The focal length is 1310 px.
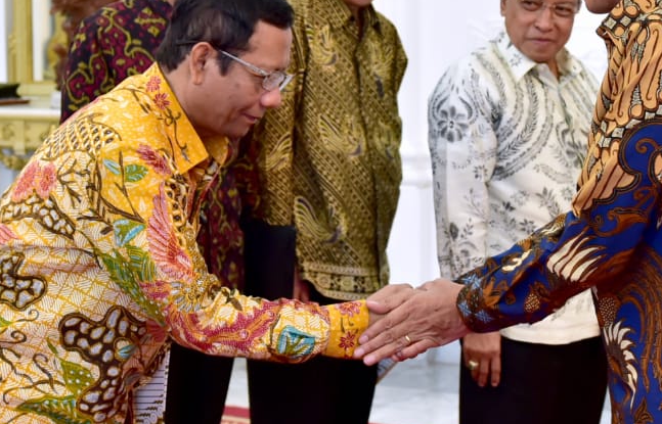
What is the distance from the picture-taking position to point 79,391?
1870 mm

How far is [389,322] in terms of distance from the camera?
2064 millimetres

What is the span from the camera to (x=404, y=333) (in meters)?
2.10

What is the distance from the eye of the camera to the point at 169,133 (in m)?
1.90

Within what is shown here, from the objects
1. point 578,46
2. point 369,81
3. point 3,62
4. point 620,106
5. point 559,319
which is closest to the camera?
point 620,106

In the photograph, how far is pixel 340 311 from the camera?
1.98m

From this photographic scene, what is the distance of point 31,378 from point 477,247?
1.18m

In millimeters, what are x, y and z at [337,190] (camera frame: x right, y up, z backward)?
(15, 52, -3174)

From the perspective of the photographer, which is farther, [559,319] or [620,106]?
[559,319]

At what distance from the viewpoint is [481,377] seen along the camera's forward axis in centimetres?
275

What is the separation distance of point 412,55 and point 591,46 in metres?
0.77

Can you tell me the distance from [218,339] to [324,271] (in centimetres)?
138

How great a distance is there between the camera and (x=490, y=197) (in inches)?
111

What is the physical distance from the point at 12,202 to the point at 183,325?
0.31 m

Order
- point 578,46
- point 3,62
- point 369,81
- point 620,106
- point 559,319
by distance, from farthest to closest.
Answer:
point 3,62, point 578,46, point 369,81, point 559,319, point 620,106

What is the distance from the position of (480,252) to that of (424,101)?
297cm

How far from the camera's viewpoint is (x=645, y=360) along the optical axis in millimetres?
1764

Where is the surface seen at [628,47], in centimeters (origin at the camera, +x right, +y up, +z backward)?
(39, 22, -173)

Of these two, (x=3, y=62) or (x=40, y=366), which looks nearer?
(x=40, y=366)

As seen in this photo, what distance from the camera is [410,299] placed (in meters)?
2.11

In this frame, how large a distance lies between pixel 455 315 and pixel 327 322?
0.89 feet

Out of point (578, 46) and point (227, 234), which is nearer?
point (227, 234)

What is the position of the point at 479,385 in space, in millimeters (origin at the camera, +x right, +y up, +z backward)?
(311, -365, -2776)
